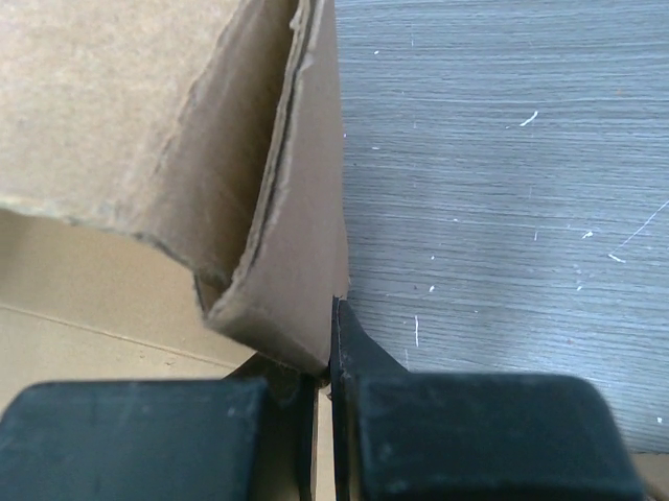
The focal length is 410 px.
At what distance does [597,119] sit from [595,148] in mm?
17

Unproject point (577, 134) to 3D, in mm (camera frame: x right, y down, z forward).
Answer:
(138, -67, 226)

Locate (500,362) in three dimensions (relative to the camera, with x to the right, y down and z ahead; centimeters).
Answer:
(9.1, 5.7, 21.8)

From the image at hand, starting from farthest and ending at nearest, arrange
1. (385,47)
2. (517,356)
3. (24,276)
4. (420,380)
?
(24,276)
(385,47)
(517,356)
(420,380)

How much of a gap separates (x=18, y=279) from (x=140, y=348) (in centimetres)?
10.3

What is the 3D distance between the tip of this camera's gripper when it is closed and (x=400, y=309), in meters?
0.095

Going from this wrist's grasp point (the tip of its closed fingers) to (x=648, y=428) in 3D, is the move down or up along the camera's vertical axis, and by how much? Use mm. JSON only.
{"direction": "down", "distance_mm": 67}

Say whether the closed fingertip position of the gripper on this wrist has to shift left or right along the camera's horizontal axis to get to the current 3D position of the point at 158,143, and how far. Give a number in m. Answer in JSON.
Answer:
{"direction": "left", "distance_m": 0.027}

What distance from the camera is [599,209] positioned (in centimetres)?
21.8

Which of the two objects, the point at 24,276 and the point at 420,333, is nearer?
the point at 420,333

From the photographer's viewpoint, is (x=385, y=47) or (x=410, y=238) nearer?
(x=410, y=238)

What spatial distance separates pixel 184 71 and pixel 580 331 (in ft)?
0.725

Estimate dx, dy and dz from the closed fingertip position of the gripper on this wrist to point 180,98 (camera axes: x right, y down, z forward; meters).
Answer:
(-0.024, -0.046, -0.077)

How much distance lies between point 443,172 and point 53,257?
25.9 cm

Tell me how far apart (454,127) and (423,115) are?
0.78 inches

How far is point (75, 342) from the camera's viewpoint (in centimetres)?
27.7

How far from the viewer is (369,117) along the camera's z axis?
0.254 m

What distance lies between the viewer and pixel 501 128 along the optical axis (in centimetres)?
23.5

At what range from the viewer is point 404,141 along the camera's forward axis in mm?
247

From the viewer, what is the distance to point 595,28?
232 mm

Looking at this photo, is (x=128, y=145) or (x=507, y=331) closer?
(x=128, y=145)

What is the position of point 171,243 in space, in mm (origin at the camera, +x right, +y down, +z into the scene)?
(-25, -2, 66)

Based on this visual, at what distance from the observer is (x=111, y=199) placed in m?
0.065

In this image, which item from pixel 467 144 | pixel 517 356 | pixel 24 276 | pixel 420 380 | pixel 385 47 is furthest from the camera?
pixel 24 276

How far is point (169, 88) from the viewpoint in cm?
7.3

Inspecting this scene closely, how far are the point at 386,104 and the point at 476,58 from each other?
5.9 cm

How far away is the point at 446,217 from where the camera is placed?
235 mm
